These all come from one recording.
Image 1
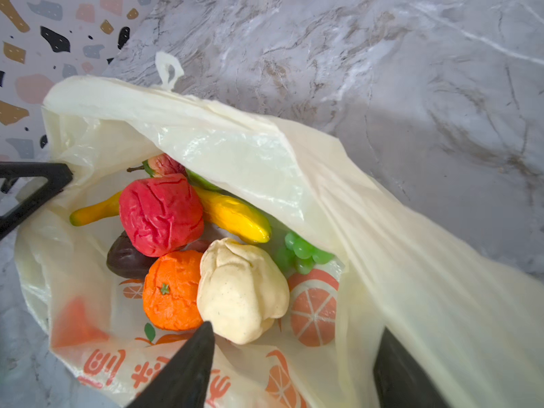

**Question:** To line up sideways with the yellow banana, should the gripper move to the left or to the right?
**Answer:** Left

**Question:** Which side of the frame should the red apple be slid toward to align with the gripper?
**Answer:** Right

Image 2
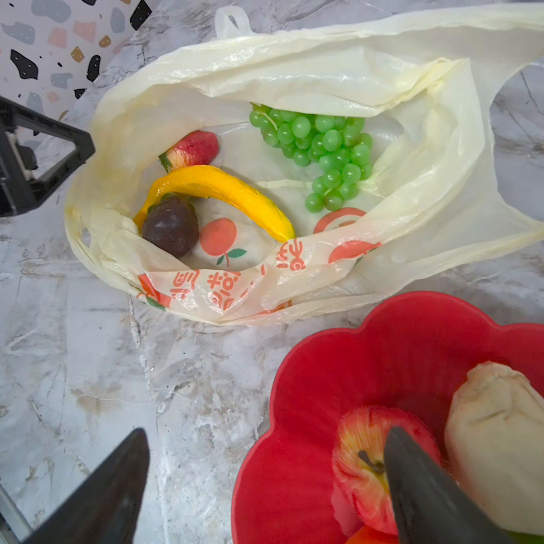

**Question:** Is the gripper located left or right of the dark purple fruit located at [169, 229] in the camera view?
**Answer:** Right

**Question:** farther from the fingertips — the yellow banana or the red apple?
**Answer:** The yellow banana

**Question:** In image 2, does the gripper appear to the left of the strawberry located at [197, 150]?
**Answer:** No

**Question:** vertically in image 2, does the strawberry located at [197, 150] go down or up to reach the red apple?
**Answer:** Down

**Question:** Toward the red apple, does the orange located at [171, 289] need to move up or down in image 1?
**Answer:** Up

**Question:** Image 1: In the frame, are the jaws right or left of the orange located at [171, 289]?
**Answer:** Right

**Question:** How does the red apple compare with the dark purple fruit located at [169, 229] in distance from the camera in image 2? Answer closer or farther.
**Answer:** Closer

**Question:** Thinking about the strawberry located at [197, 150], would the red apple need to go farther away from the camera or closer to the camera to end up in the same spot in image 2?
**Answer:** Farther

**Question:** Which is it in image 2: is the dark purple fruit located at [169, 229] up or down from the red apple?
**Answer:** Up

